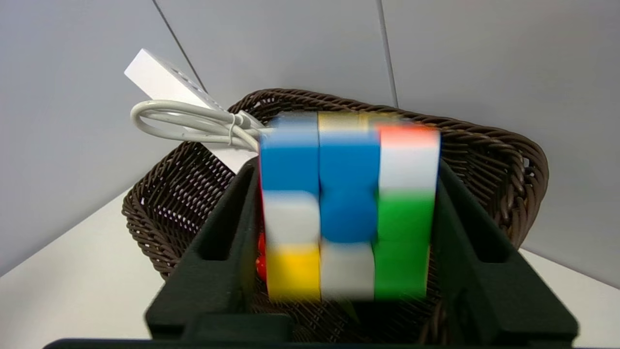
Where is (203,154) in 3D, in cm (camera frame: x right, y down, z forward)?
(-11.8, -2.6, 34.0)

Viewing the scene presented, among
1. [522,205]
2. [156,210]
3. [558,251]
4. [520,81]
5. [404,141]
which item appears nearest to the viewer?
[404,141]

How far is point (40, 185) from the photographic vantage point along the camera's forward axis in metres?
0.435

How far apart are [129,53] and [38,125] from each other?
152 mm

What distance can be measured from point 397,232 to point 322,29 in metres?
0.212

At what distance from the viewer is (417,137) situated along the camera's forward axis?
10.1 centimetres

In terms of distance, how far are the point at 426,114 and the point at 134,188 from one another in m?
0.265

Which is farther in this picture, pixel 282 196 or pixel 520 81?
pixel 520 81

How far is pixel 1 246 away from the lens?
1.408ft

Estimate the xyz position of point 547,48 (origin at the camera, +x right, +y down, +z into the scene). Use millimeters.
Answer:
(122, -68, 163)

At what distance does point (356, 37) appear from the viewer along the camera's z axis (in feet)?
0.803

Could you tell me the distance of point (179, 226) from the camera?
0.992 feet

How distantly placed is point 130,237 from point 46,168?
0.154m

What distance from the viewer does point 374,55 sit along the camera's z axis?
0.799 feet

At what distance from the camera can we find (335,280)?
0.385 ft

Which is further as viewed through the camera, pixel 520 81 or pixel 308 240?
pixel 520 81

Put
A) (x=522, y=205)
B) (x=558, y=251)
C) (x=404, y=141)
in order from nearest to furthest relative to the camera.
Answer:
(x=404, y=141), (x=522, y=205), (x=558, y=251)

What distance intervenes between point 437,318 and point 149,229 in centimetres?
21.4

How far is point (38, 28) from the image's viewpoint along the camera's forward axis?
1.242 ft

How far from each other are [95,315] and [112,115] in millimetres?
280

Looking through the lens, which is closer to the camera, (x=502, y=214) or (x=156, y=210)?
(x=502, y=214)

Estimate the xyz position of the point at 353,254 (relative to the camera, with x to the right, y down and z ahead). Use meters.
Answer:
(0.015, 0.027, 0.114)

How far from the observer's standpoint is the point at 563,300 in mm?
230
